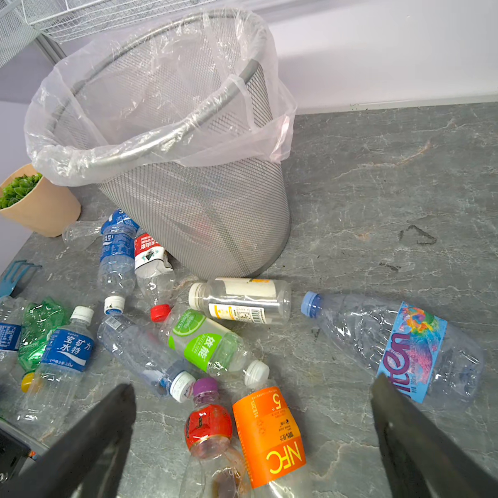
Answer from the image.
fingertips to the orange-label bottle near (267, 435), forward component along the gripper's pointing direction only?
Around 11.6 cm forward.

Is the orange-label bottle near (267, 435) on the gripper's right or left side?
I'm going with right.

